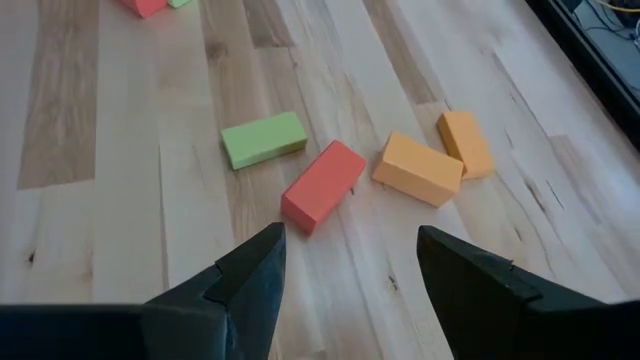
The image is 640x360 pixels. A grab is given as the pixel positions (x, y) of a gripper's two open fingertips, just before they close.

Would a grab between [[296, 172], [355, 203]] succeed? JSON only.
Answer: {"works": true}

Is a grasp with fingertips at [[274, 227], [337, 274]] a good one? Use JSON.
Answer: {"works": false, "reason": "slips"}

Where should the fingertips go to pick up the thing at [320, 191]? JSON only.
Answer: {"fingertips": [[294, 170], [349, 213]]}

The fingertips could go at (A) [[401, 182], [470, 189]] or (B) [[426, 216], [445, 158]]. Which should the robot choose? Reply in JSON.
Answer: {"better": "B", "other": "finger_hits_object"}

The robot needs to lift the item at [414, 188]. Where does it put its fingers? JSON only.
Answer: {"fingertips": [[366, 158], [453, 201]]}

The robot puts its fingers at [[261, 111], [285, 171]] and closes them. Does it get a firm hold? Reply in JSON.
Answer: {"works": true}

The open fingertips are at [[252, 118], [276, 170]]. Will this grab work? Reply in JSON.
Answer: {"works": true}

